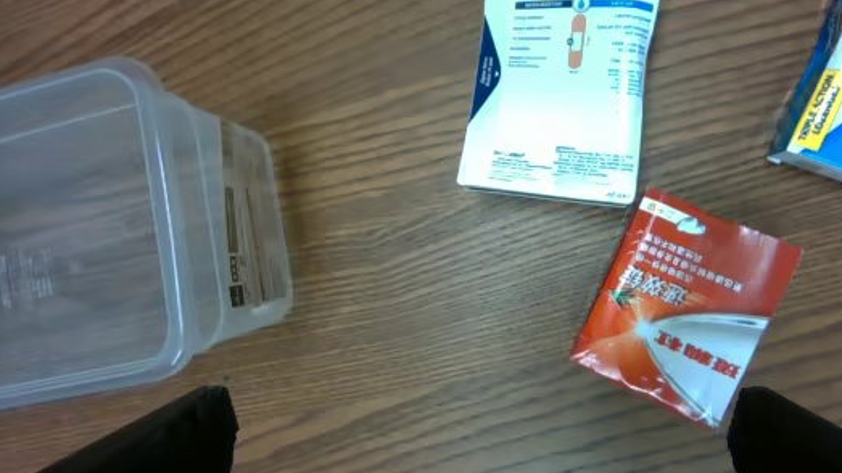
Along where the gripper points, the separation between its tips and the container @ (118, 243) is 22.1 centimetres.
Along where the gripper points, the separation between its tips and the red packet @ (689, 308) is 12.2 centimetres.
Along where the gripper points, the separation between its tips and the white packet @ (569, 79) is 16.9 centimetres.
The in-plane displacement between the gripper axis and the white packet @ (569, 79) amounts to 4.1 centimetres to the right and 3.3 centimetres up.
The container is positioned to the gripper's left.
